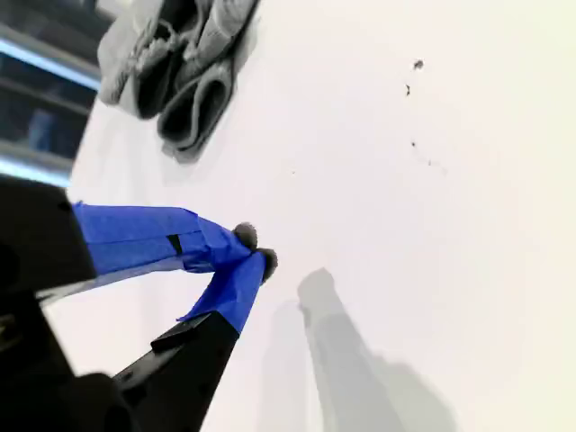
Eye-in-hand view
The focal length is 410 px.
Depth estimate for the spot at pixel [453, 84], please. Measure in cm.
12.6 cm
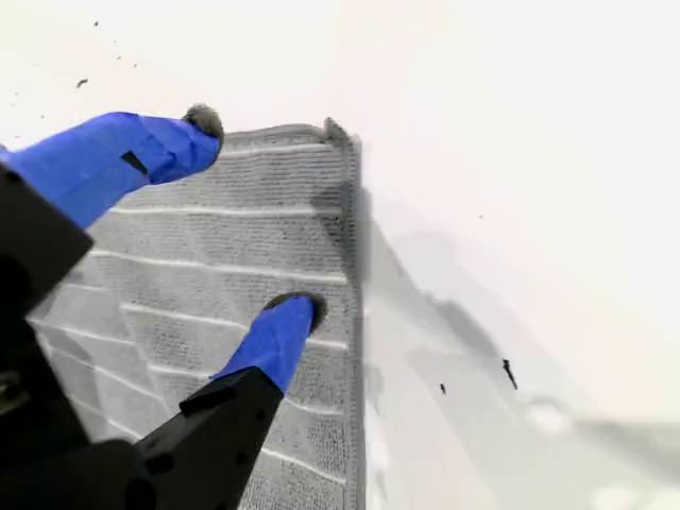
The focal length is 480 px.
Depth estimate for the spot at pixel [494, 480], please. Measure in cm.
14.5 cm
